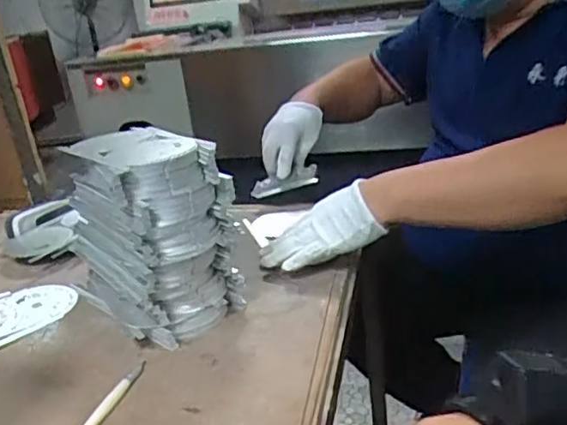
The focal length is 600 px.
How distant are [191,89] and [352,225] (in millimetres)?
1297

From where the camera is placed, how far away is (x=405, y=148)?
165.2 cm

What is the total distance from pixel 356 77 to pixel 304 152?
0.158 metres

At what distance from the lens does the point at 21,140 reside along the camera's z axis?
42.19 inches

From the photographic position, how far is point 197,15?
7.513ft

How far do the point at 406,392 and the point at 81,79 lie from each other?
1490 millimetres

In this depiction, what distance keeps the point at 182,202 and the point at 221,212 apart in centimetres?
4.6

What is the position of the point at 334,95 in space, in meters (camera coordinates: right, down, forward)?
(0.096, -0.222, 1.148)

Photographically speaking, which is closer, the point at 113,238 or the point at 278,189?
the point at 113,238

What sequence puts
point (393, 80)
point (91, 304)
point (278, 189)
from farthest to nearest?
point (393, 80), point (278, 189), point (91, 304)

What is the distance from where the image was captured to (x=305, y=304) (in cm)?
67.5

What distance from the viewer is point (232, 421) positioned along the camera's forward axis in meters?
0.516

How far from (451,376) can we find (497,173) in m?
0.628

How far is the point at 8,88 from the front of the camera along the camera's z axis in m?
1.030

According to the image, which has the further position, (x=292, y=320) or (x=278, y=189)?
(x=278, y=189)

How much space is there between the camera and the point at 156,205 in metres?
0.586

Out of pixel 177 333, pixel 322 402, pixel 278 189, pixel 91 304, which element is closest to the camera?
pixel 322 402

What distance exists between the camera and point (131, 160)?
60.8 centimetres

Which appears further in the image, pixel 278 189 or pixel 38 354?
pixel 278 189

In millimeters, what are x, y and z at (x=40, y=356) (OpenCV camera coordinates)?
(-260, 155, 635)

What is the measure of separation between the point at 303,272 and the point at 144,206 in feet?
0.742

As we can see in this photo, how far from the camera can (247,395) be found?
1.772 feet

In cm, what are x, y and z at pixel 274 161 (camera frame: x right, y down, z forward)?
(-1.5, -8.0, 94.6)
